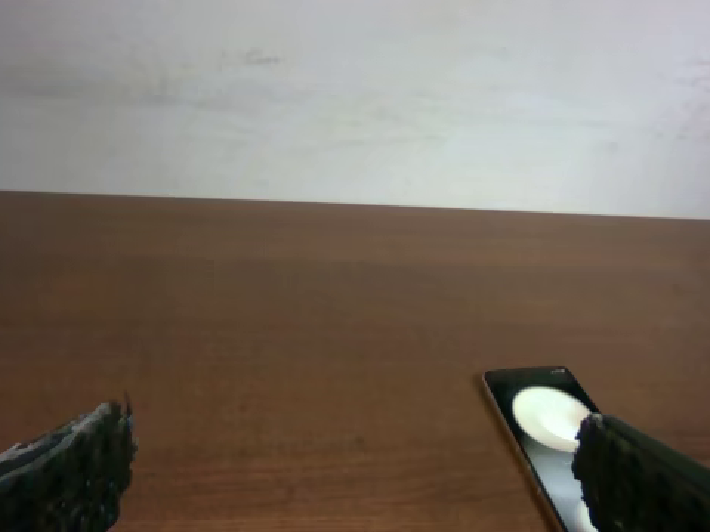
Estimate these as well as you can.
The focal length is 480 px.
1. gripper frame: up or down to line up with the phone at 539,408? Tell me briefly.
It's down in the gripper's frame.
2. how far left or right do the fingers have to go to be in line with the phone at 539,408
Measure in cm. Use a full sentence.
The arm's lateral step to align the jaws with the phone at 539,408 is 12.1 cm to the right.
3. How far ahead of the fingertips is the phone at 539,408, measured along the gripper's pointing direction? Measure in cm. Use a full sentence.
In the pointing direction, the distance still to close between the jaws and the phone at 539,408 is 18.5 cm.
